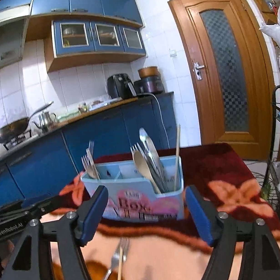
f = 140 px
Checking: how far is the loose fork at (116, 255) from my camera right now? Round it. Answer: 17 centimeters
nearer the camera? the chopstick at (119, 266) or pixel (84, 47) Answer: the chopstick at (119, 266)
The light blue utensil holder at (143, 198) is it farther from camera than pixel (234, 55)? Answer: no
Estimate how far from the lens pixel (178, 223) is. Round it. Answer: 21 centimeters
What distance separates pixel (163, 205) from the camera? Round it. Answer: 22 centimeters
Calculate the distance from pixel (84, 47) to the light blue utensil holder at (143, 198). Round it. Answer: 123 centimeters
